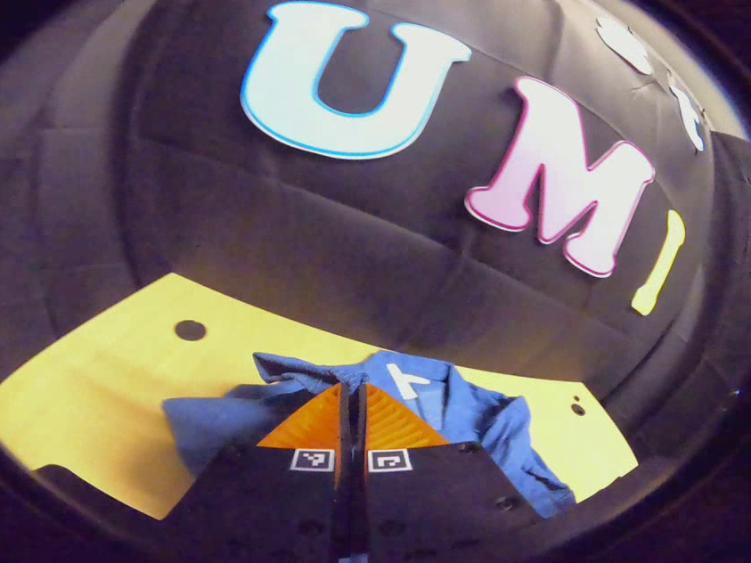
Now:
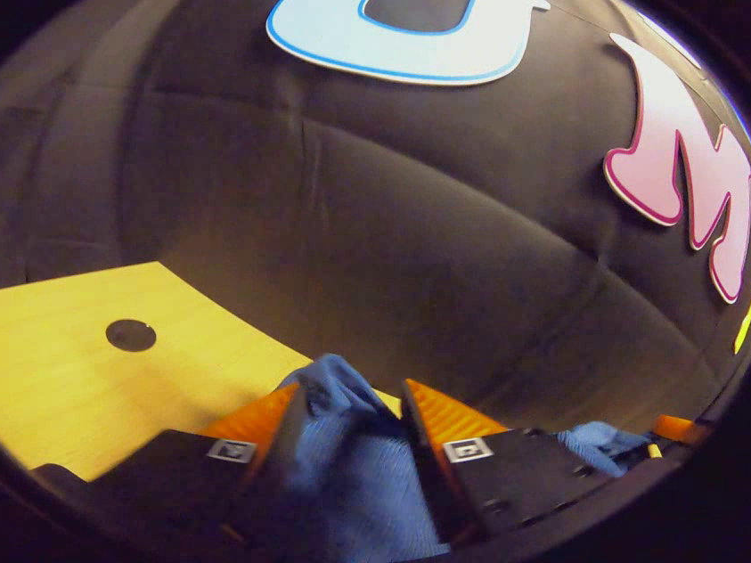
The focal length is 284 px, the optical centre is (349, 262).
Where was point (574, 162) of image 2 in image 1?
[447, 199]
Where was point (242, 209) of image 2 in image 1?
[244, 236]
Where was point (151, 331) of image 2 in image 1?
[201, 325]
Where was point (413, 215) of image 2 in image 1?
[351, 237]
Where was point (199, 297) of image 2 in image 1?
[216, 294]
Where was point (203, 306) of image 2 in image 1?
[222, 299]
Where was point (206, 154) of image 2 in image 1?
[208, 198]
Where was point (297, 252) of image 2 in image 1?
[285, 260]
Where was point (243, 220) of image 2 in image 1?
[246, 243]
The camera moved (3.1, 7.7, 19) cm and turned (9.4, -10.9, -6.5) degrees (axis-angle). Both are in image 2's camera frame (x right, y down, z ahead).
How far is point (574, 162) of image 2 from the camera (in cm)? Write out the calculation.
Same point in image 1: (447, 199)
Lens distortion: too large to triangulate
Depth by eye ≈ 16.8 cm
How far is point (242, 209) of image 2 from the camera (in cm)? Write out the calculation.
Same point in image 1: (244, 236)
Lens distortion: too large to triangulate
Depth by eye ≈ 28.5 cm
